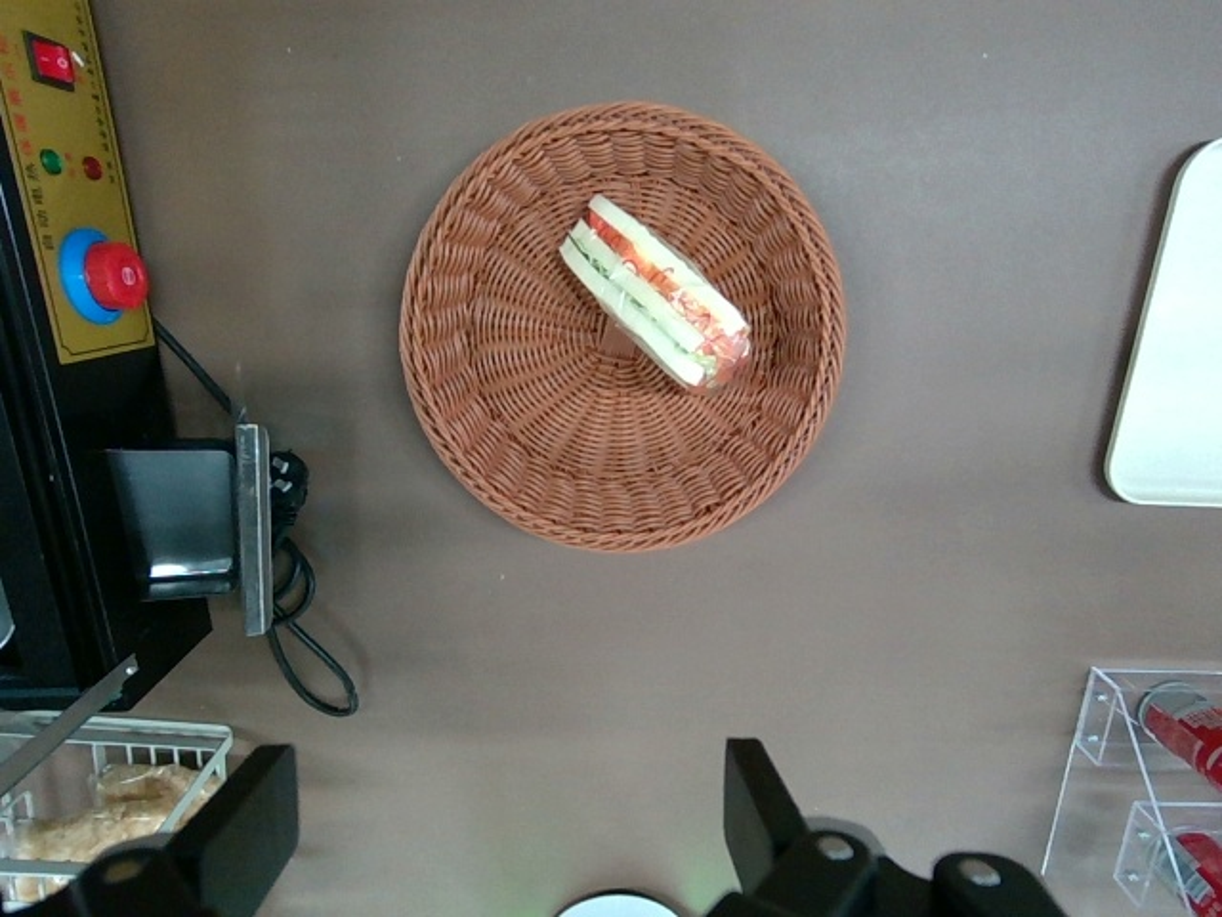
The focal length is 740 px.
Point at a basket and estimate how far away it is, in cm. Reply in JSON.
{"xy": [497, 404], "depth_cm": 53.9}
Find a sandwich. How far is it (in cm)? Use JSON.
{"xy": [655, 293], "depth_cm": 44.0}
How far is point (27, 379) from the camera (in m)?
0.41
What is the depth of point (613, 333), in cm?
52.0
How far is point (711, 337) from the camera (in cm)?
41.4
